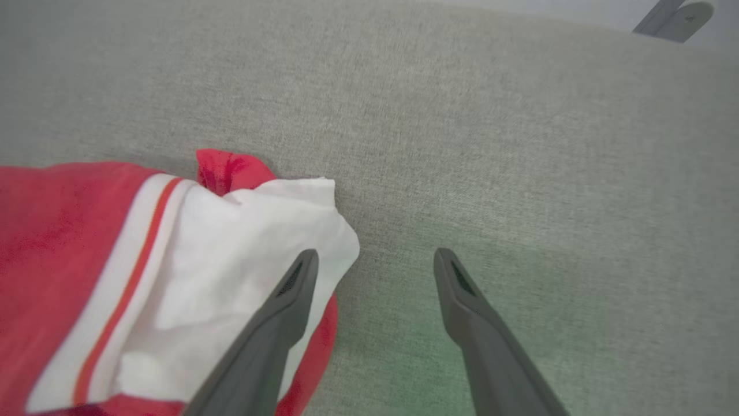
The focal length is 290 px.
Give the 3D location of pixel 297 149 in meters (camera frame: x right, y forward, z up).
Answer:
(-0.047, 0.191, 0.039)

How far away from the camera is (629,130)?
20.2 centimetres

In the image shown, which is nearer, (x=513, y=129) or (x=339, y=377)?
(x=339, y=377)

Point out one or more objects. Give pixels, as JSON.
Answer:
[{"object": "grey metal bracket", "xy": [672, 14]}]

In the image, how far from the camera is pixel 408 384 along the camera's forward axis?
0.496 feet

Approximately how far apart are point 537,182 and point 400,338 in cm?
13.2

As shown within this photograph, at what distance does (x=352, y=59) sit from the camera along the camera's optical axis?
21.7 cm

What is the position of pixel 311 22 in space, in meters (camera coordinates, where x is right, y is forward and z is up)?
(-0.046, 0.232, 0.152)

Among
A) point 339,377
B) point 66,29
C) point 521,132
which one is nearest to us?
point 339,377

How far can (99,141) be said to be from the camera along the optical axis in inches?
7.77

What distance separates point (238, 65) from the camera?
21.7 centimetres

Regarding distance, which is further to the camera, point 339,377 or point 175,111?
point 175,111

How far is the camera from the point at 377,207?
7.02 inches

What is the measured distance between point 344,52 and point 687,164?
0.267m

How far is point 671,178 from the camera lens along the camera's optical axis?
0.192 metres

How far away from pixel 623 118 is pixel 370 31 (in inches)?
8.00

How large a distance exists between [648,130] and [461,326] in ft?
0.777

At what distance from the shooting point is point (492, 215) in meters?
0.178
